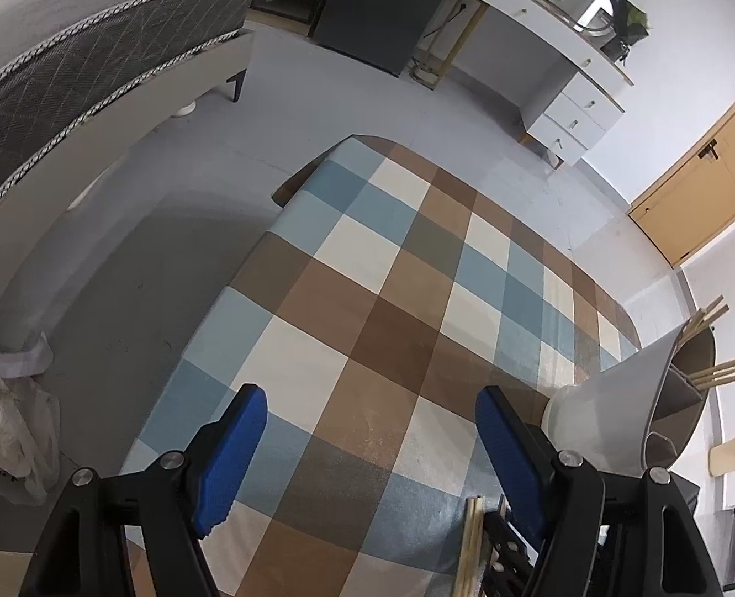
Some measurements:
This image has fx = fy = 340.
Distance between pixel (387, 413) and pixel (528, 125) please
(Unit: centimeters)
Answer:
179.3 centimeters
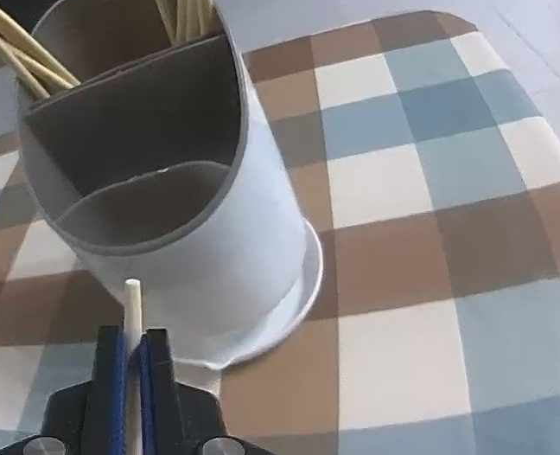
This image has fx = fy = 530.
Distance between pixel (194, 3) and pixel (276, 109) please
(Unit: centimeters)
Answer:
21.7 centimeters
